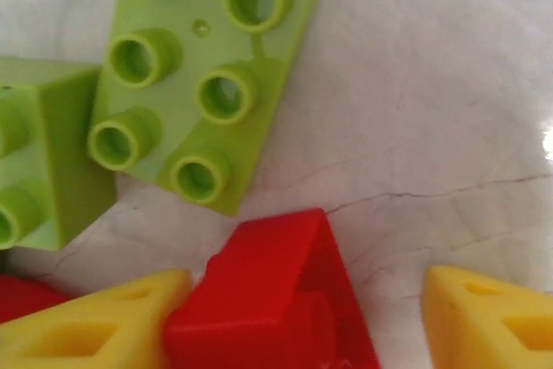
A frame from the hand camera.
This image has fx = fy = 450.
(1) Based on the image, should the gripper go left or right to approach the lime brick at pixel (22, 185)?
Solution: Left
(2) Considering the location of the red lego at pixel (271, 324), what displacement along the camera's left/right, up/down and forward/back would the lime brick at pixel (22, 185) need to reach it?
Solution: Right by 4.5 cm, down by 1.6 cm, back by 1.8 cm
